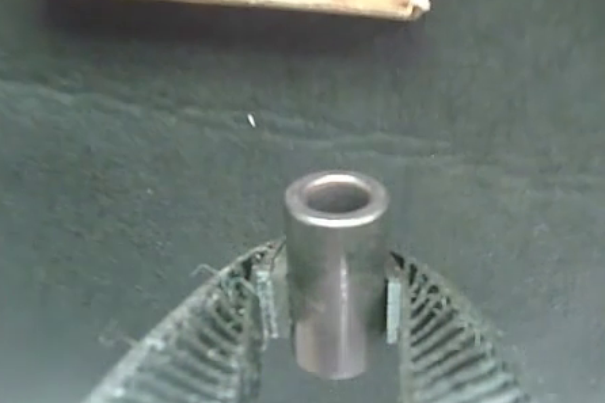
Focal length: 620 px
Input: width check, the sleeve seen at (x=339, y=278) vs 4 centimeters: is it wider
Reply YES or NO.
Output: NO.
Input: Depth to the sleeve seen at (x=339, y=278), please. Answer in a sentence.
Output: The sleeve seen at (x=339, y=278) lies at roughly 4.5 inches from the camera.
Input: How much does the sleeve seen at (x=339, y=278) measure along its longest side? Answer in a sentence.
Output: The span of the sleeve seen at (x=339, y=278) along its longest direction is 1.7 inches.
